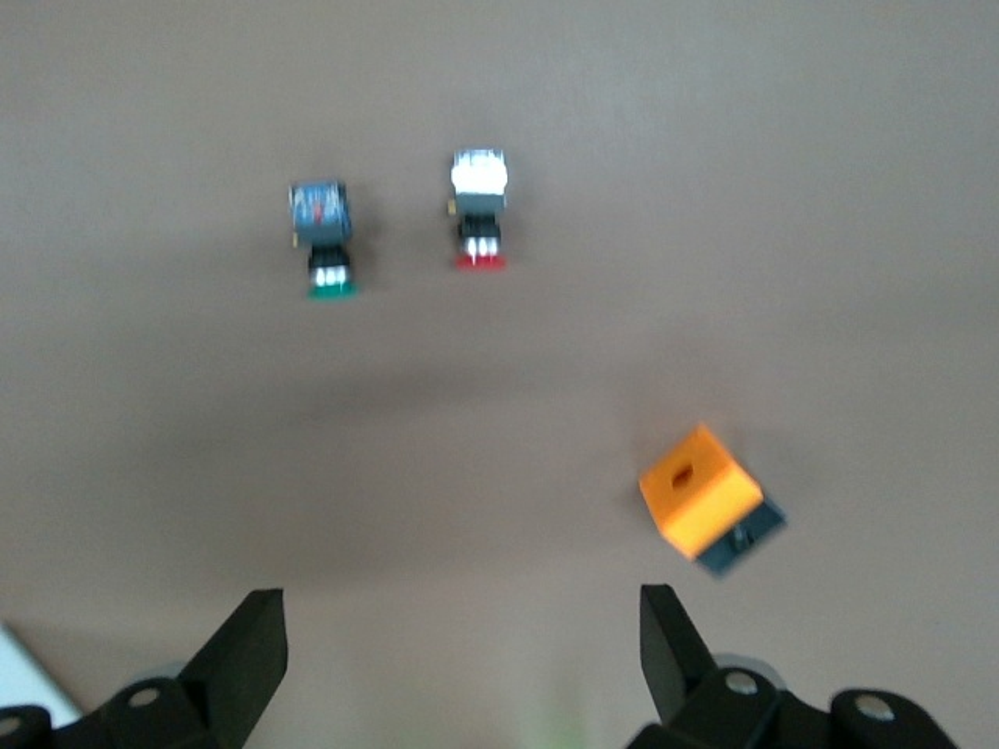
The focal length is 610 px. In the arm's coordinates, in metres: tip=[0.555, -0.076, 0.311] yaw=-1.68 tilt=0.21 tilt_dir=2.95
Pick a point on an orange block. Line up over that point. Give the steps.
Orange block: at (700, 493)
Where the gripper would land: (491, 323)
Error right in the image ≈ 0.150 m
Error up in the image ≈ -0.109 m
Image right, in the arm's axes = (cos(yaw), sin(yaw)) = (cos(-1.68), sin(-1.68)) = (-0.109, -0.994)
Image up, in the arm's axes = (-sin(yaw), cos(yaw)) = (0.994, -0.109)
Move = error right · image right + error up · image up = 0.150 · (-0.109, -0.994) + (-0.109) · (0.994, -0.109) = (-0.125, -0.137) m
Goal = tip + move = (0.555, -0.076) + (-0.125, -0.137) = (0.430, -0.213) m
Length of the move = √((-0.125)² + (-0.137)²) = 0.185 m
Lined up already (within 0.02 m)? 0.185 ≥ 0.02, so no
